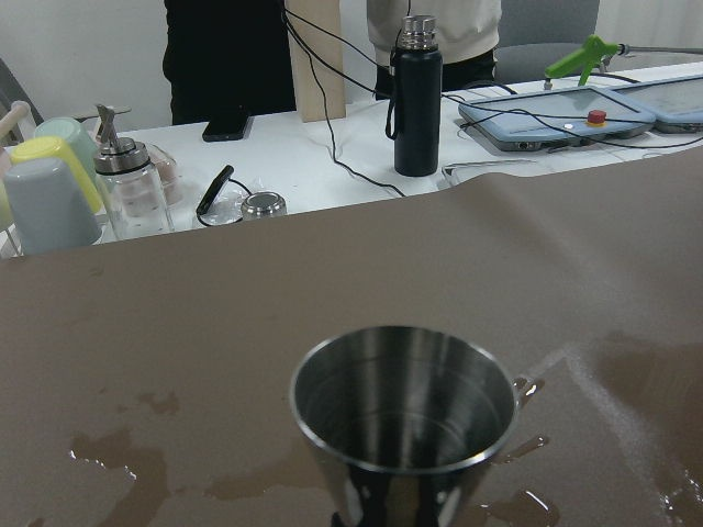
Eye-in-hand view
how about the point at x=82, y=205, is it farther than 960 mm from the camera No.
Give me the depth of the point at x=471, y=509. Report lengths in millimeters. 243 mm.
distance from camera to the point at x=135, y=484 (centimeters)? 26.3 cm.
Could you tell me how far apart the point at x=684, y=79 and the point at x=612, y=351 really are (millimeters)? 1044 mm.
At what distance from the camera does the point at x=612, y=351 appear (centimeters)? 32.6 cm.
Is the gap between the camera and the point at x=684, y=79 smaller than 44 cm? No.
